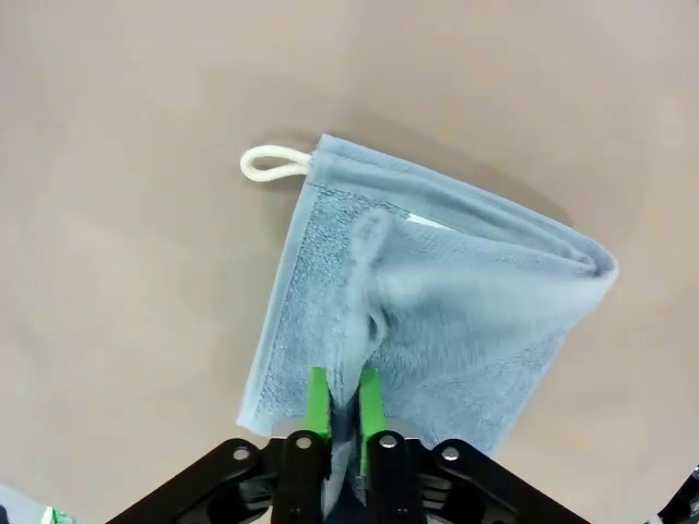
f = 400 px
the towel seen at column 437, row 317 depth value = 193 mm.
foreground pick, the spot at pixel column 422, row 195 vs the spot at pixel column 609, row 298 = The spot at pixel column 422, row 195.
camera depth of the spot at pixel column 42, row 212 = 171 mm.
